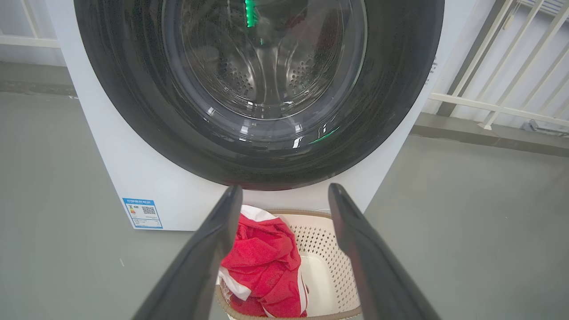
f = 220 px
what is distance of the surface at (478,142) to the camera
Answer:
1.365 m
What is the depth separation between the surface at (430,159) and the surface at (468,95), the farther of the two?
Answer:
0.340 m
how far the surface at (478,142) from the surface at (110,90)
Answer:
1.836 m
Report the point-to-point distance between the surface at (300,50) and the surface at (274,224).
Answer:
0.348 m
